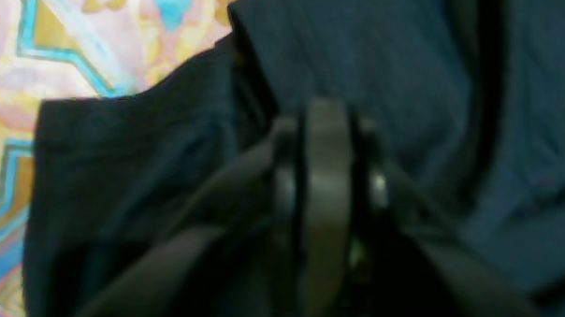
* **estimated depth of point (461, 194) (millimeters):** 171
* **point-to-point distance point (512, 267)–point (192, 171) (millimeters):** 114
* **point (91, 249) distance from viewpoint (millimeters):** 152
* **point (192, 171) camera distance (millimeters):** 158
